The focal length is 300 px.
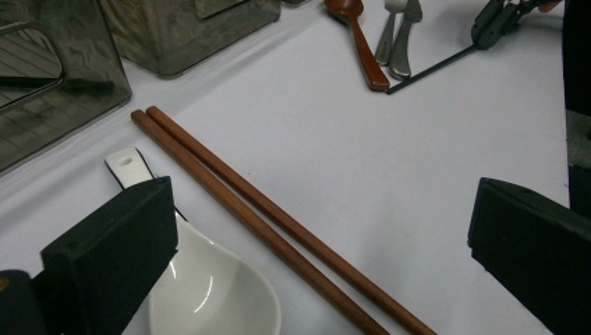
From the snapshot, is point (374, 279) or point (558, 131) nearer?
point (374, 279)

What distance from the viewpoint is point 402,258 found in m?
0.141

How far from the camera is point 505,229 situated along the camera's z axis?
7.2 centimetres

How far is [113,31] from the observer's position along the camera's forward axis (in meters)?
0.211

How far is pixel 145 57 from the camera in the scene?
0.697 ft

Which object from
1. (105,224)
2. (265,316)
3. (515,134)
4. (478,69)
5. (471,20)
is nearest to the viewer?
(105,224)

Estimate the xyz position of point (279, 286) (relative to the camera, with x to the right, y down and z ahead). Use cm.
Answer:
(-0.6, 5.1, 12.8)

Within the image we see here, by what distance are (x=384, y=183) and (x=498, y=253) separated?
9.8 cm

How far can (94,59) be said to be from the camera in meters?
0.166

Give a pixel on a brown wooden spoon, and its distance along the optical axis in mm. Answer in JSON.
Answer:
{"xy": [363, 42], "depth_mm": 265}

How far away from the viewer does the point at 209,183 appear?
0.155m

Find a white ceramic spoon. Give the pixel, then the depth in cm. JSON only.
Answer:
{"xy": [208, 286], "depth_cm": 12.4}

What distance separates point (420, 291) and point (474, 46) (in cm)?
27.0

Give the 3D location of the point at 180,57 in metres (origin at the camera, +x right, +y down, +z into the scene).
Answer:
(-0.081, -0.078, 0.215)

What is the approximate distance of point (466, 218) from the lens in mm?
160

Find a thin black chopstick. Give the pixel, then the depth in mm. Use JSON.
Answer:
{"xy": [432, 69], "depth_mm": 261}

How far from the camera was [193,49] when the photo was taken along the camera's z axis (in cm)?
22.1

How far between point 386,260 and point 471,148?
0.110 metres

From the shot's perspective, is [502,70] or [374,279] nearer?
[374,279]

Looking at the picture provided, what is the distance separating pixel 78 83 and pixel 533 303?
0.694 ft
